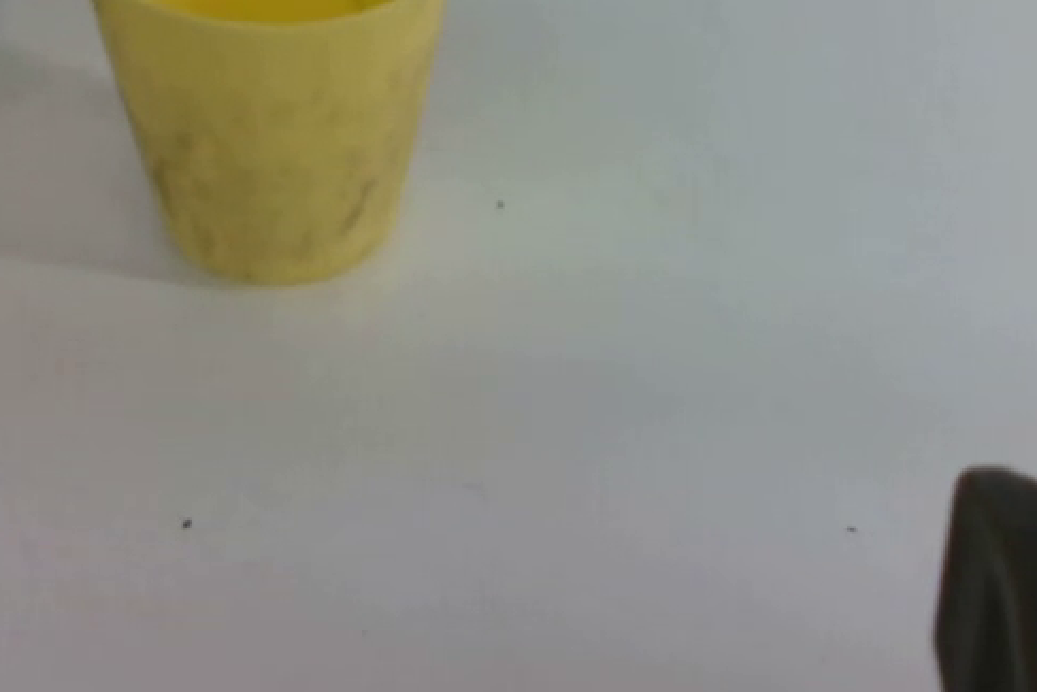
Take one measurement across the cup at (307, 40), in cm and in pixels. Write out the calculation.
True span ≈ 7.1 cm
Endpoints: (123, 96), (443, 0)
Span in the image = √((443 − 123)² + (96 − 0)²) = 334 px
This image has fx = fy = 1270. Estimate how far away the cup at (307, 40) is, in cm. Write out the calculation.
Depth = focal length × true span ÷ span in the image = 1270 × 7.1 ÷ 334 = 27.0 cm
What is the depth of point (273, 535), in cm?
25.9
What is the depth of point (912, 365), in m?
0.309
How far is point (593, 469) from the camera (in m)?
0.278
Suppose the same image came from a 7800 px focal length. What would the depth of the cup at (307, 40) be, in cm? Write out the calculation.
Depth = focal length × true span ÷ span in the image = 7800 × 7.1 ÷ 334 = 165.8 cm
